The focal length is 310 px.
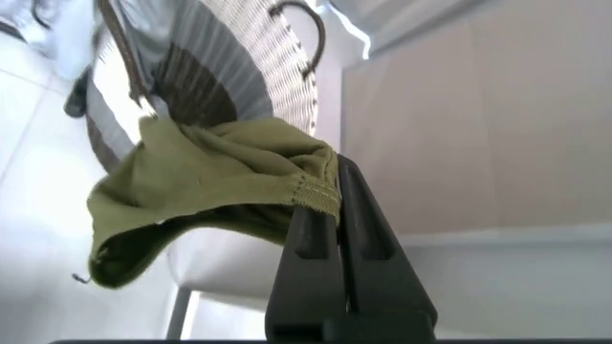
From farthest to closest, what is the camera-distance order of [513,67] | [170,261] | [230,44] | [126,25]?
1. [513,67]
2. [170,261]
3. [230,44]
4. [126,25]

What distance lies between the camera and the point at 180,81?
2.746 ft

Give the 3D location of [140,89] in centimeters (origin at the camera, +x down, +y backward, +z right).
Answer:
(-10.4, -38.6, -20.6)

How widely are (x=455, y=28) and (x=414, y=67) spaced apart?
0.189 metres

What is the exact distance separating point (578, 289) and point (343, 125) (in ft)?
3.008

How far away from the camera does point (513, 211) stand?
0.823 m

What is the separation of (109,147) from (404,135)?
92.1 centimetres

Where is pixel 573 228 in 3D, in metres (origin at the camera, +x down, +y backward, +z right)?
(0.137, -0.732, 0.646)

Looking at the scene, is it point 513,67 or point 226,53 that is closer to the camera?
point 226,53

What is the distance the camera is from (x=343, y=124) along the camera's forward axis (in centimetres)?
134.2

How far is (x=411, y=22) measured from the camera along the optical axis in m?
1.410

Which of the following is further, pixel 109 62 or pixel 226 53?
pixel 226 53

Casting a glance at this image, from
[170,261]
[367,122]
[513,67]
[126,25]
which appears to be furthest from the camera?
[367,122]

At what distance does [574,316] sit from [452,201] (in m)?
0.383

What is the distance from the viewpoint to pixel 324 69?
136.3 centimetres

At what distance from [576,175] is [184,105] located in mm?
1038

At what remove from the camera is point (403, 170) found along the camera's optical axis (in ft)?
3.592

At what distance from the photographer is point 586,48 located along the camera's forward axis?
2.689 ft

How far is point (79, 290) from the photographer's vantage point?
2.201 feet

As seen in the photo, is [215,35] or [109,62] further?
[215,35]

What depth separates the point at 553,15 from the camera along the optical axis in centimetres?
90.3

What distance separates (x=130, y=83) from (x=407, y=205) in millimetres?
900

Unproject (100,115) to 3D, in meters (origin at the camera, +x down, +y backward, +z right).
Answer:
(-0.102, -0.552, -0.367)
